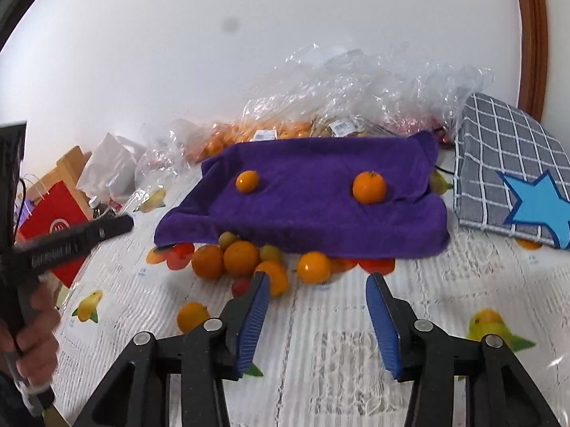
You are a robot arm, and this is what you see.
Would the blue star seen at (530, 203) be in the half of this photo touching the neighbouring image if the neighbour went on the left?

No

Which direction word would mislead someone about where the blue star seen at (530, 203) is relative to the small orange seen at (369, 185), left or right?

Left

